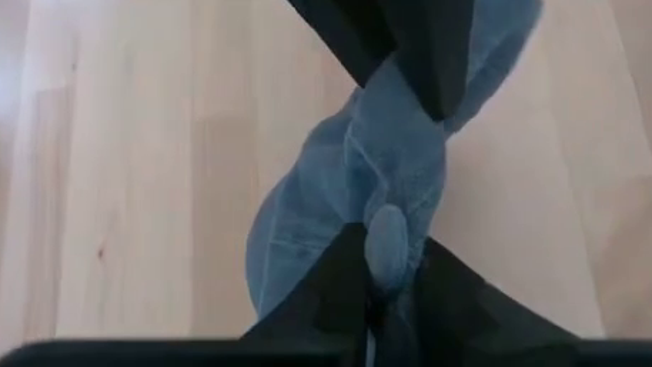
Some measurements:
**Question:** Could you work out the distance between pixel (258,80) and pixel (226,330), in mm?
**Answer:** Somewhere around 168mm.

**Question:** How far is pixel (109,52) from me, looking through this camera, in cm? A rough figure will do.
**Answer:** Looks like 36cm.

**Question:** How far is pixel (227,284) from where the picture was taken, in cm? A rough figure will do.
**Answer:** Roughly 30cm.

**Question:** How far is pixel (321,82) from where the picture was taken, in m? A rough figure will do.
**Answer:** About 0.32m from the camera.

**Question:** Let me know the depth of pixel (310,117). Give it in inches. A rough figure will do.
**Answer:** It's about 12in away.

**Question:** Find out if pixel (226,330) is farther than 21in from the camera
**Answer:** no

